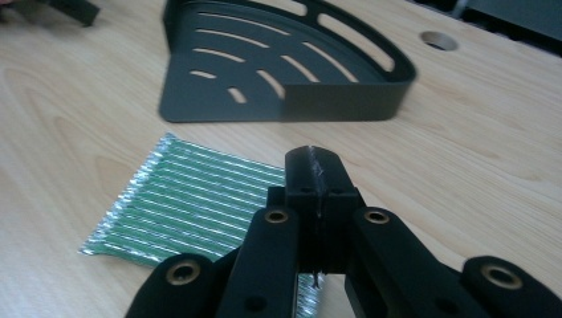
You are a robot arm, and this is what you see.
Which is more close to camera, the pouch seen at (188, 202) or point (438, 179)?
The pouch seen at (188, 202)
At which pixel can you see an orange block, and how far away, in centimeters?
Not visible
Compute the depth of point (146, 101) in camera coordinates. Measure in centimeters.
Approx. 25.0 cm
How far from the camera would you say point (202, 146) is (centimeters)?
Approx. 21.4 cm
